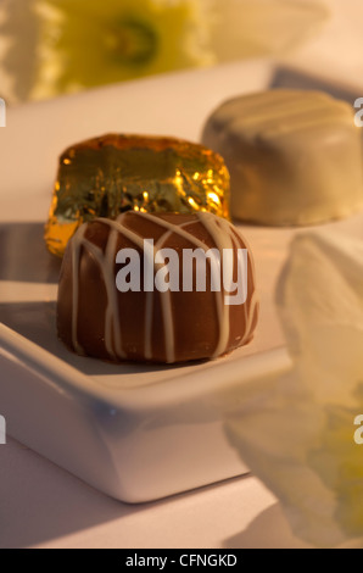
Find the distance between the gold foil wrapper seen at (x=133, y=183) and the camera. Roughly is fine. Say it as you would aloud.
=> Two hundred ninety millimetres.
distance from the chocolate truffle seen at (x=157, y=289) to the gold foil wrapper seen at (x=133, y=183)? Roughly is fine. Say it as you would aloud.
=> Forty-two millimetres.
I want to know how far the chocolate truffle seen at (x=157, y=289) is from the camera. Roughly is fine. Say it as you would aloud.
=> Two hundred fifty-three millimetres.
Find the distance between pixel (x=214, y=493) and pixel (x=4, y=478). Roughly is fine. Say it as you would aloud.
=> Twenty-nine millimetres.
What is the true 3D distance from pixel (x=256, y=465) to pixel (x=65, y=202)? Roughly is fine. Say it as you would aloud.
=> Eighty-one millimetres.
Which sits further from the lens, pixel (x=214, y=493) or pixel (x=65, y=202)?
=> Pixel (x=65, y=202).
